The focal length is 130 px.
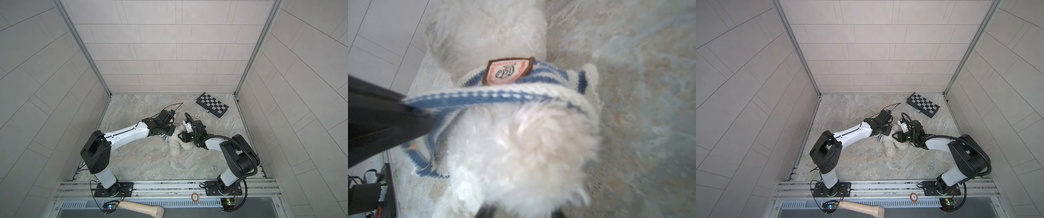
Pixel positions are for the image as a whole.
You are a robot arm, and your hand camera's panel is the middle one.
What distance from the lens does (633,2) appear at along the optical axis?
13.7cm

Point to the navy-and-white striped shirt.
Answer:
(499, 93)

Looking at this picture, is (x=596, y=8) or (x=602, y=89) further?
(x=596, y=8)

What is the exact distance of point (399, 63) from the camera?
0.511m

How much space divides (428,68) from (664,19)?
539 millimetres

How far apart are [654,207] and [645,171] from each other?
0.070ft

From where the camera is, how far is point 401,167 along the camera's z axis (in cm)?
34.3

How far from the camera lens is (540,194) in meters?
0.060

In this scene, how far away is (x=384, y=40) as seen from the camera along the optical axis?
1.546ft

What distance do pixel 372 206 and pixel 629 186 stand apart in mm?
517

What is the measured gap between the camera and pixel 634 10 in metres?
0.134

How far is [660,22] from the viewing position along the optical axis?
0.120 metres

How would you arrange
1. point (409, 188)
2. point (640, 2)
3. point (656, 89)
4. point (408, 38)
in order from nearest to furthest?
1. point (656, 89)
2. point (640, 2)
3. point (409, 188)
4. point (408, 38)

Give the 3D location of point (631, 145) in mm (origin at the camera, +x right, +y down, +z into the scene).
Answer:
(86, 27, 103)

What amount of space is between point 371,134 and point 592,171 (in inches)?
5.91

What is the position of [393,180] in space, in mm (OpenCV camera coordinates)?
(-367, 189, 345)

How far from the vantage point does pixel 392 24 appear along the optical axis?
0.475 metres

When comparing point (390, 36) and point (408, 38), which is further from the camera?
point (408, 38)
